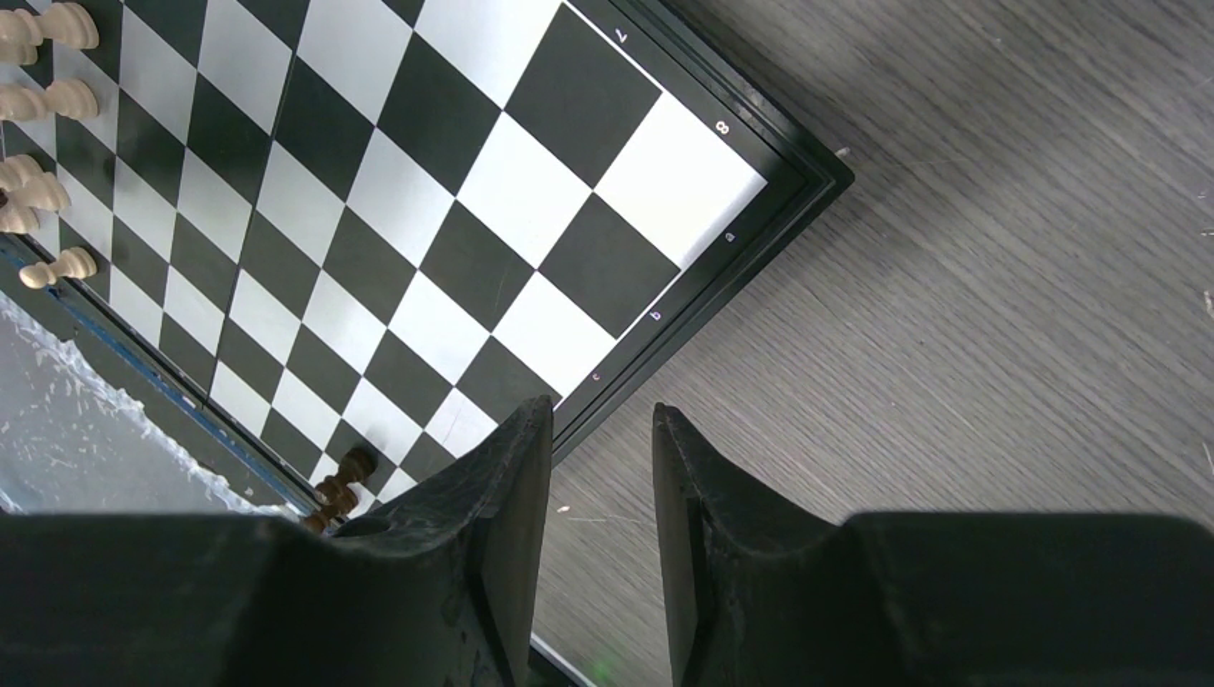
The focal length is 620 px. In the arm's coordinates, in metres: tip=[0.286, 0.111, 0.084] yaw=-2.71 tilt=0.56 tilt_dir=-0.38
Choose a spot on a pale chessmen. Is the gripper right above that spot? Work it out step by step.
Pale chessmen: at (73, 265)
Where the gripper would land: (669, 324)
Offset right in the picture ≈ -0.314 m
Offset up in the picture ≈ -0.027 m (as if seen from straight overhead; perspective puts the point's pixel above the landing spot)
Picture right, in the arm's axes = (cos(yaw), sin(yaw)) = (cos(-2.71), sin(-2.71)) = (-0.908, -0.418)
Picture up, in the arm's axes = (-sin(yaw), cos(yaw)) = (0.418, -0.908)
Move = offset right × picture right + offset up × picture up = -0.314 × (-0.908, -0.418) + (-0.027) × (0.418, -0.908) = (0.274, 0.156) m
Goal = tip + move = (0.286, 0.111) + (0.274, 0.156) = (0.560, 0.267) m
Length of the move = √(0.274² + 0.156²) = 0.315 m
Lined up (within 0.02 m)? 0.315 ≥ 0.02, so no
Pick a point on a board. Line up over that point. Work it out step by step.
Board: at (423, 201)
Where the gripper would land: (669, 324)
Offset right in the picture ≈ -0.089 m
Offset up in the picture ≈ 0.029 m
Picture right, in the arm's axes = (cos(yaw), sin(yaw)) = (cos(-2.71), sin(-2.71)) = (-0.908, -0.418)
Picture up, in the arm's axes = (-sin(yaw), cos(yaw)) = (0.418, -0.908)
Move = offset right × picture right + offset up × picture up = -0.089 × (-0.908, -0.418) + 0.029 × (0.418, -0.908) = (0.093, 0.011) m
Goal = tip + move = (0.286, 0.111) + (0.093, 0.011) = (0.379, 0.122) m
Length of the move = √(0.093² + 0.011²) = 0.094 m
Already lined up (within 0.02 m)? 0.094 ≥ 0.02, so no
